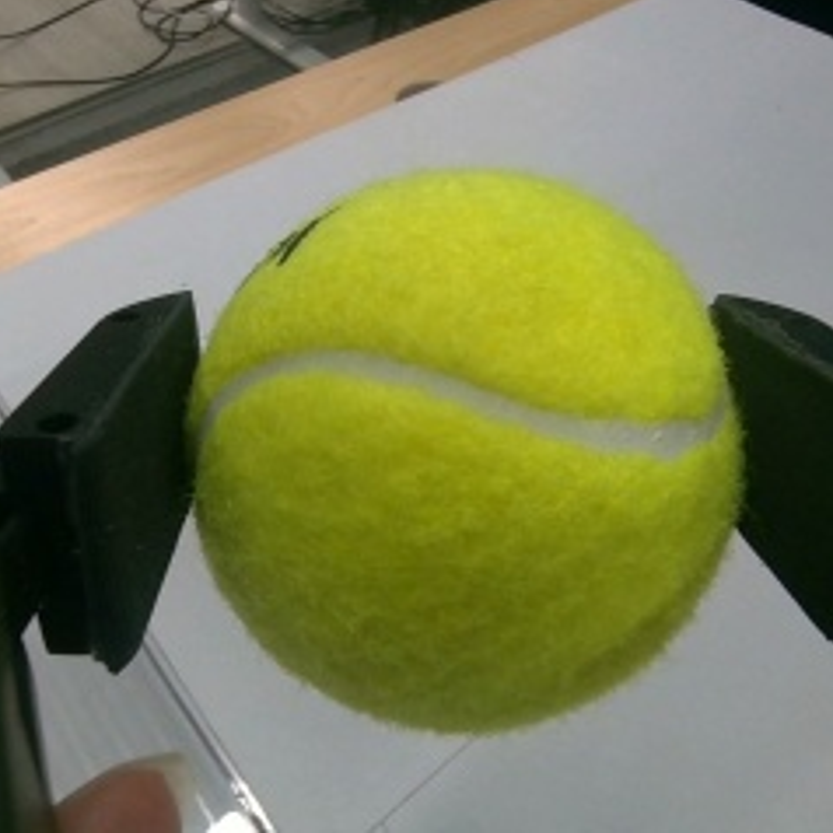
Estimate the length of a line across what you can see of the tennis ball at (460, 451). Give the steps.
Real span ≈ 6.5 cm
Endpoints: (194, 451), (736, 451)
Span in the image = 736 - 194 = 542 px
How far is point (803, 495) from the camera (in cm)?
8.9
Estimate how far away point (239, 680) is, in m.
0.237
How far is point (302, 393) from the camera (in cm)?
8.1
